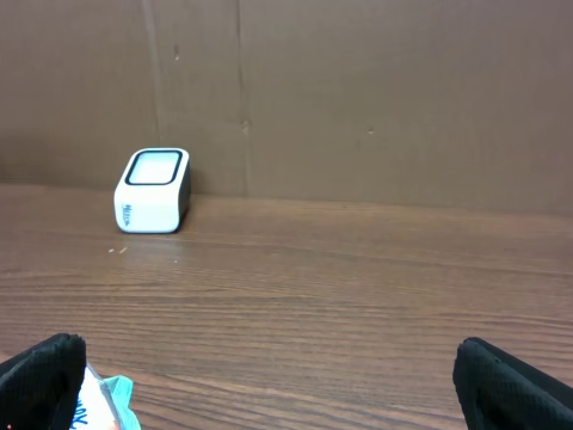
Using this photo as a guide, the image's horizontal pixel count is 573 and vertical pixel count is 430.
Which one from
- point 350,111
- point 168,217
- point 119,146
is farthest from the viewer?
point 119,146

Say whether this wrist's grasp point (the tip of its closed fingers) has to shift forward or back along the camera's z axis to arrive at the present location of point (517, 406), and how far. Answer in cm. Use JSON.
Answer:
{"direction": "back", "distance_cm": 2.1}

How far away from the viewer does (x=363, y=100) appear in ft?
1.817

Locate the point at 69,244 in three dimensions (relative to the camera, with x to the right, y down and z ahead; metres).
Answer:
(-0.290, 0.039, 0.506)

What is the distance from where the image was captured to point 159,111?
2.014 feet

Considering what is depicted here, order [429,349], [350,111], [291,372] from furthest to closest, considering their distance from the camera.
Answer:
[350,111]
[429,349]
[291,372]

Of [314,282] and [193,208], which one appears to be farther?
[193,208]

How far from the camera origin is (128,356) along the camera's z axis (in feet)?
1.086

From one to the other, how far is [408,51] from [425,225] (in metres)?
0.236

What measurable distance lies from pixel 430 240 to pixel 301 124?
0.810 feet

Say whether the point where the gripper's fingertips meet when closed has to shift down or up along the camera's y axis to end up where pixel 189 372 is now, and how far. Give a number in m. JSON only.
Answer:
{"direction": "down", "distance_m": 0.095}

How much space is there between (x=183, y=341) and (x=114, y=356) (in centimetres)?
6.0

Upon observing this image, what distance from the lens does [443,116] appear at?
544 millimetres

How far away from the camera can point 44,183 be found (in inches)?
28.12

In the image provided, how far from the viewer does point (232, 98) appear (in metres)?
0.585

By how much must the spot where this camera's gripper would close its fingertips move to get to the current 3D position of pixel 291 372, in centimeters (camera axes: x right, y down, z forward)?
(0.8, 9.4, 22.3)

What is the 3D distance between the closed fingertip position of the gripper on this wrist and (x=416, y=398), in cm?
24.8

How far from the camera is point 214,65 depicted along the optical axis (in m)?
0.568

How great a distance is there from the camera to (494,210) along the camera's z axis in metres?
0.587

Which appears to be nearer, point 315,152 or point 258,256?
point 258,256

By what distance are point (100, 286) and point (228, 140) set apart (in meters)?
0.298

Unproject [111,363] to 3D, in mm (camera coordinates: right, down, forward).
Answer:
(-149, 126, 323)

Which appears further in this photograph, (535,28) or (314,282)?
(535,28)

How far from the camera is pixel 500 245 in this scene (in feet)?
1.640

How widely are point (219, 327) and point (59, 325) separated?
0.156m

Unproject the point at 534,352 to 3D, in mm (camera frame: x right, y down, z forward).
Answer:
(212, 118, 338)

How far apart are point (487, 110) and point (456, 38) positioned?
10.4 cm
